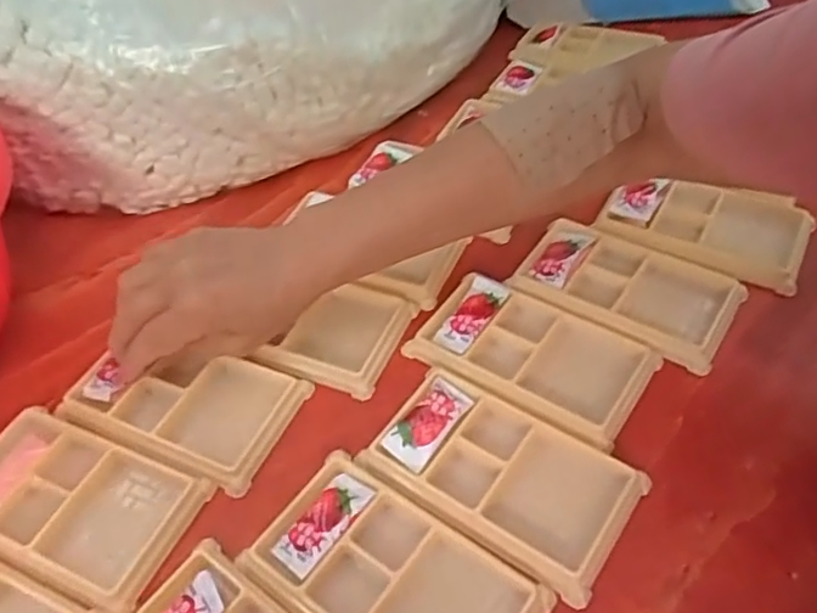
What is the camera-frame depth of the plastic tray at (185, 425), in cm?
41.6
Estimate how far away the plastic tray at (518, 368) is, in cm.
42.1
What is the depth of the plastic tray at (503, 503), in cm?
36.9
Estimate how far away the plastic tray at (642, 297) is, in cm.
45.6
